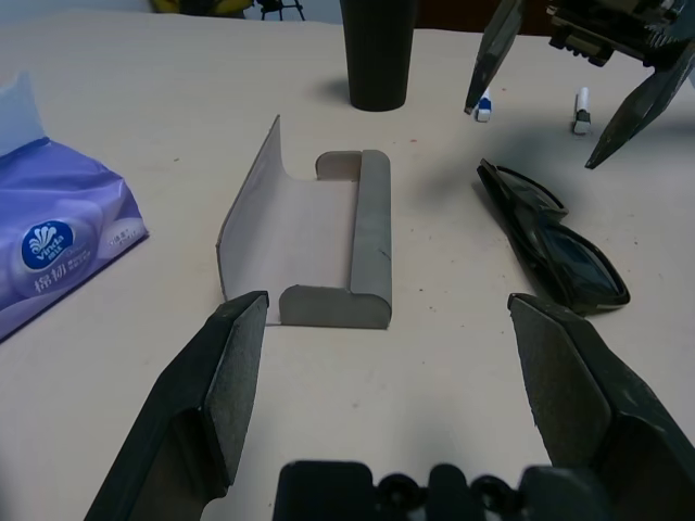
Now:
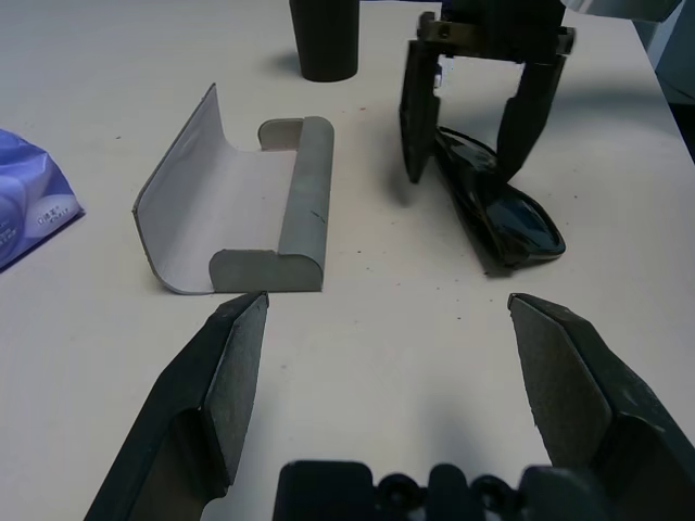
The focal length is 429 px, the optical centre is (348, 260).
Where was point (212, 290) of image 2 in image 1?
[279, 322]
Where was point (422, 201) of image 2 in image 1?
[482, 241]
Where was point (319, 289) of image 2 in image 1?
[385, 327]
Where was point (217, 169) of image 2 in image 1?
[277, 198]
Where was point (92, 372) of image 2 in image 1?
hidden
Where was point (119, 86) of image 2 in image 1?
[174, 107]
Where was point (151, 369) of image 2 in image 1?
hidden
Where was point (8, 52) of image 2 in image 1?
[68, 70]
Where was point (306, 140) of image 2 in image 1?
[367, 174]
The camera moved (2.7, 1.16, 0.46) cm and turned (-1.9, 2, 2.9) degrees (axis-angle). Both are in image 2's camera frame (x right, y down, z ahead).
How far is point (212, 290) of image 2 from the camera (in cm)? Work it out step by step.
Match in image 1: (279, 322)
Lens distortion: small
With the camera's turn undone = (279, 322) rotated by (1.9, -2, -2.9) degrees = (267, 312)
Disparity in x = 267 - 212 = 55 px
Pixels from centre = 267 - 348 = -81 px
Depth = (focal length * move right - pixels from centre * move ahead) / disparity = (429 * 2.7 - (-81) * 0.46) / 55 = (1158.3 - (-37.26)) / 55 = 1195.56 / 55 = 21.7 cm
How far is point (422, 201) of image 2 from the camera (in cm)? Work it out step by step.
Match in image 1: (482, 241)
Lens distortion: small
With the camera's turn undone = (482, 241) rotated by (1.9, -2, -2.9) degrees = (465, 221)
Disparity in x = 465 - 422 = 43 px
Pixels from centre = 465 - 348 = 117 px
Depth = (focal length * move right - pixels from centre * move ahead) / disparity = (429 * 2.7 - 117 * 0.46) / 43 = (1158.3 - 53.82) / 43 = 1104.48 / 43 = 25.7 cm
